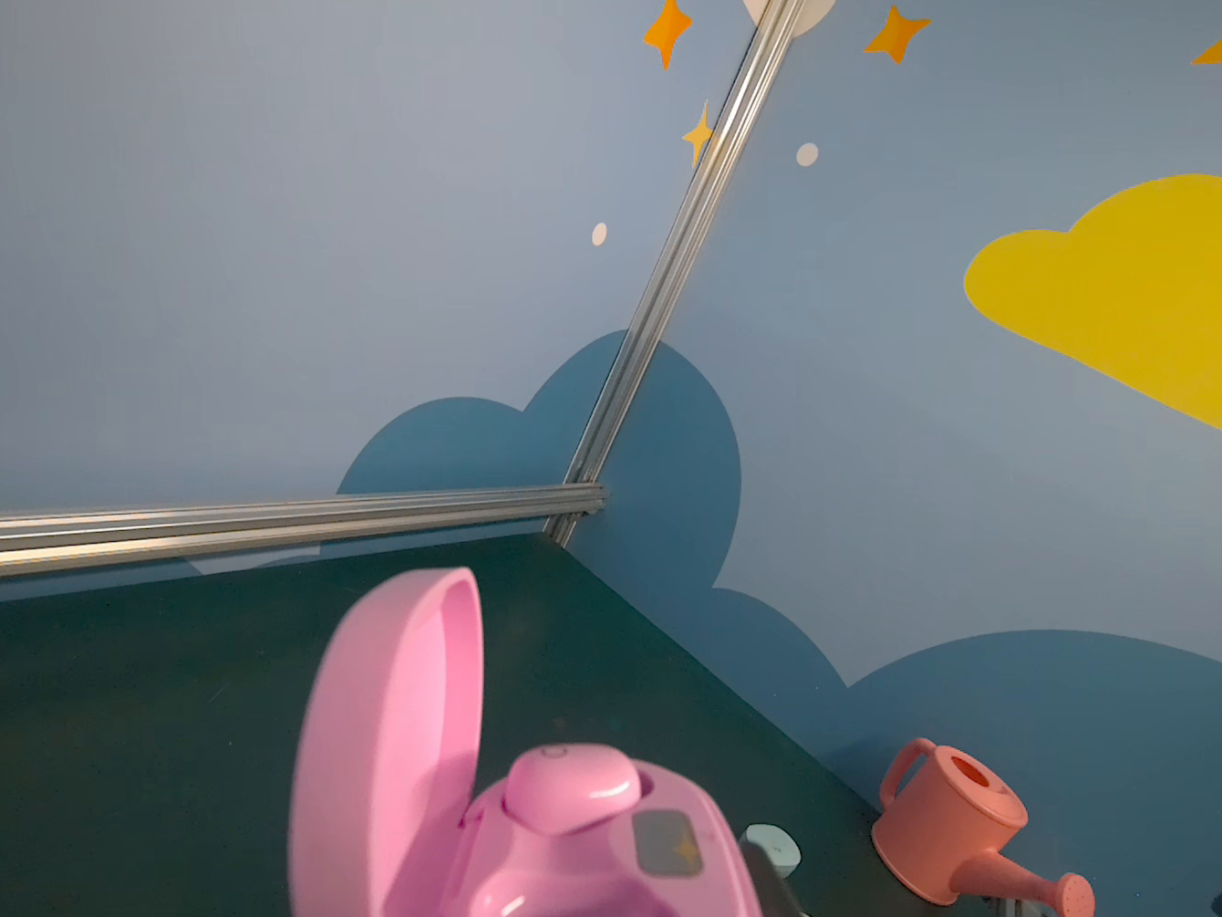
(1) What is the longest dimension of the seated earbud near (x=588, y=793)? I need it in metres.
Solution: 0.020 meters
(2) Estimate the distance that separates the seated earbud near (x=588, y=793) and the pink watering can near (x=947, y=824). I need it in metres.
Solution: 0.648 meters
